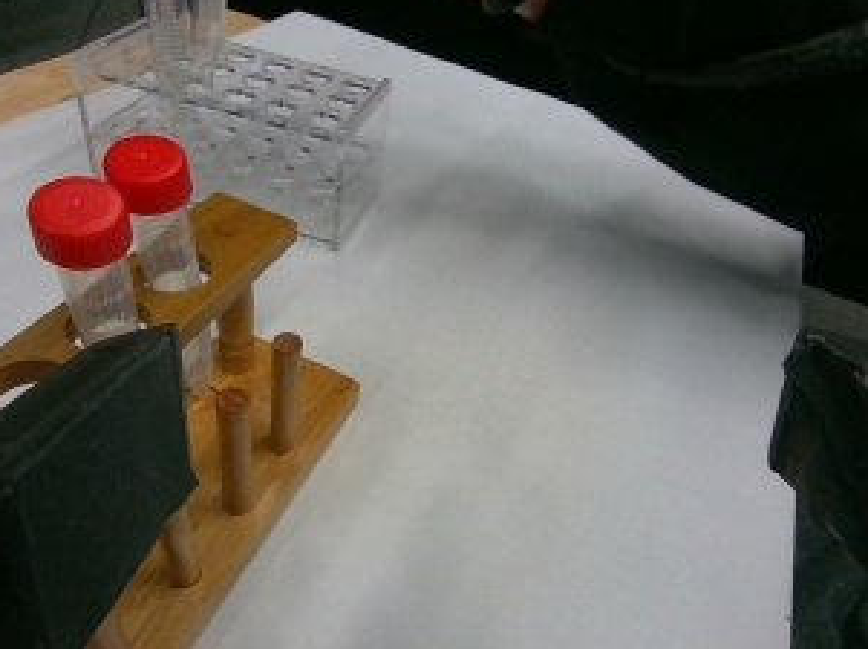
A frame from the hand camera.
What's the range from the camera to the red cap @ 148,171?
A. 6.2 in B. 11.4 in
A. 6.2 in

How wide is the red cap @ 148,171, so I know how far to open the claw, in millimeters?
20 mm

